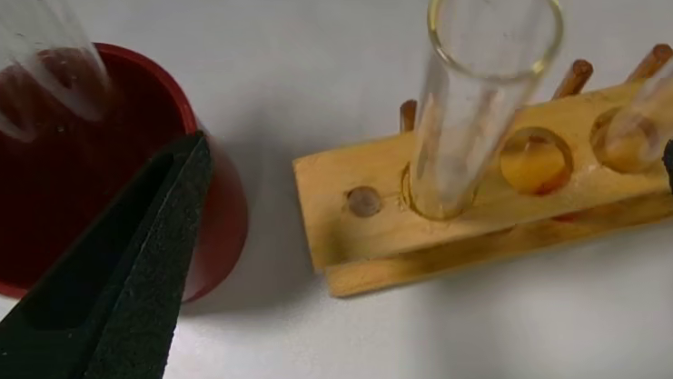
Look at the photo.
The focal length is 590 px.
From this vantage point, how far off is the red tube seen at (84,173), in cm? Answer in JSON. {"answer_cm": 22.7}
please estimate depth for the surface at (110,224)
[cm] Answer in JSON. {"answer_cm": 9.6}
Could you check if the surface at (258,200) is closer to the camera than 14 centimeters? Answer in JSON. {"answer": false}
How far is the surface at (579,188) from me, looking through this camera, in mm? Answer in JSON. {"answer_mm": 167}
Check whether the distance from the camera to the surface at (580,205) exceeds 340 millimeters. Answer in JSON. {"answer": false}
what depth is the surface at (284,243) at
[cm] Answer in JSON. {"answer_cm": 26.2}
